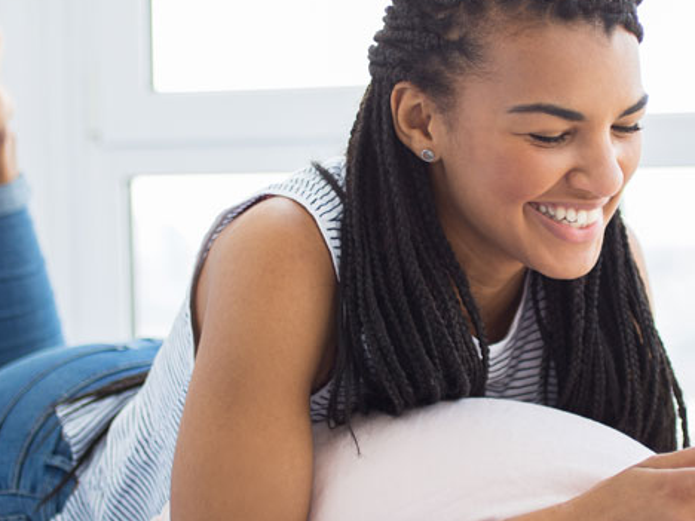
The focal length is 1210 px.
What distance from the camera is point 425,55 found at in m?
1.16

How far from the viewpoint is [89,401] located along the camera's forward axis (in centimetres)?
154

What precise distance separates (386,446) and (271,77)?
1415 mm

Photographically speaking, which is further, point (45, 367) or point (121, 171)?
point (121, 171)

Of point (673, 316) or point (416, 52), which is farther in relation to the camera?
point (673, 316)

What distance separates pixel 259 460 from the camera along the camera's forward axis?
102cm

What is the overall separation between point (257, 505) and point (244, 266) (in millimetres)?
214

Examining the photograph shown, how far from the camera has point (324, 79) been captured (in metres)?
2.33

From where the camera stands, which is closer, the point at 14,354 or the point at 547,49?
the point at 547,49

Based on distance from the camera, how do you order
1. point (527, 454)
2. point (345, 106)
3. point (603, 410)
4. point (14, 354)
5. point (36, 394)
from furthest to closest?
point (345, 106) > point (14, 354) > point (36, 394) > point (603, 410) > point (527, 454)

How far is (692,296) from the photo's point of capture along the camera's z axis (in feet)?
7.17

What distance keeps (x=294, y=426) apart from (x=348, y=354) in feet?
0.33

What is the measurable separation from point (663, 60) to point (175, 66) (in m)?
0.95

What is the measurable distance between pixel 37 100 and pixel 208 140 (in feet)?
1.22

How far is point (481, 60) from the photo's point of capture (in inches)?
43.9

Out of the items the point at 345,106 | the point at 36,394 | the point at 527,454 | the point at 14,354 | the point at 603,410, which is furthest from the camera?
the point at 345,106

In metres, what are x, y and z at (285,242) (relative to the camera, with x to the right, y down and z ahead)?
(-0.06, -0.02, 1.11)

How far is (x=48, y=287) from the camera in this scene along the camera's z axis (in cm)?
191

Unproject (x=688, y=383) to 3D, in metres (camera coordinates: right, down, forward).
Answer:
(0.63, 0.23, 2.20)

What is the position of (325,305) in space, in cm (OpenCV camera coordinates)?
(-2, 4, 112)

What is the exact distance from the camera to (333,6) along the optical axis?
2.33m

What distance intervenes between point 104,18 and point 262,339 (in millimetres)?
1524

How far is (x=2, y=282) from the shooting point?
184cm
